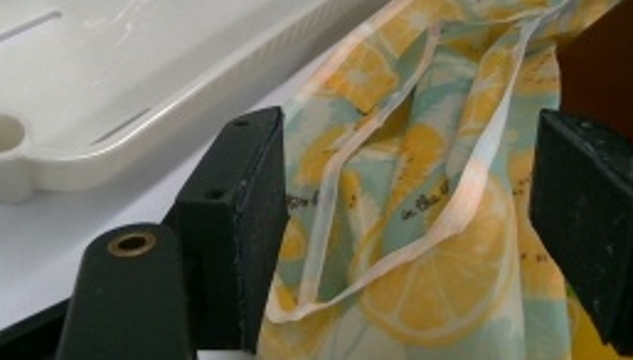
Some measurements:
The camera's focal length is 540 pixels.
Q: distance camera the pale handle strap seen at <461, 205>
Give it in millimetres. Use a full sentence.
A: Looking through the camera, the pale handle strap seen at <461, 205> is about 139 millimetres away.
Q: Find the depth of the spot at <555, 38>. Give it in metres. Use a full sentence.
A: Relative to the camera, the spot at <555, 38> sits at a depth of 0.229 metres.
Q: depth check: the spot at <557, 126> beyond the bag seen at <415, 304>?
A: Nope.
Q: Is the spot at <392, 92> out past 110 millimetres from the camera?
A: Yep.
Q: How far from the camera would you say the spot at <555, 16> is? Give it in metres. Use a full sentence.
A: From where the picture was taken, the spot at <555, 16> is about 0.222 metres away.
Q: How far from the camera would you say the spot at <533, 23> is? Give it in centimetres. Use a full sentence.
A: The spot at <533, 23> lies at roughly 18.7 centimetres from the camera.
